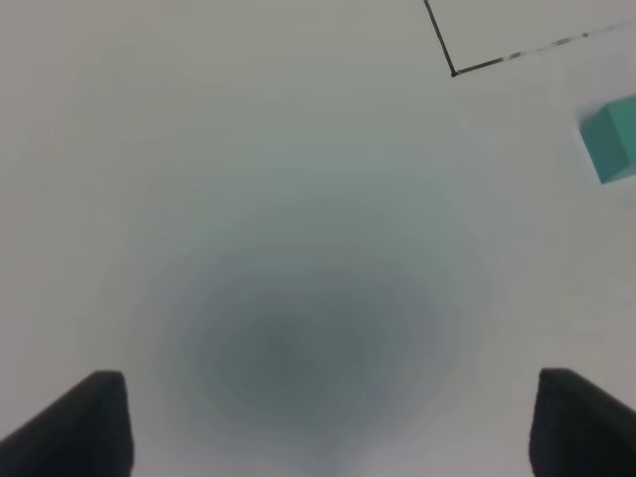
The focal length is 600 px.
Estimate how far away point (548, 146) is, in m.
0.402
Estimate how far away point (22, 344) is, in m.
0.375
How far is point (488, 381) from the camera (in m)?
0.369
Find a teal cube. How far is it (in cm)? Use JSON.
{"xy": [608, 133], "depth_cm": 37.3}
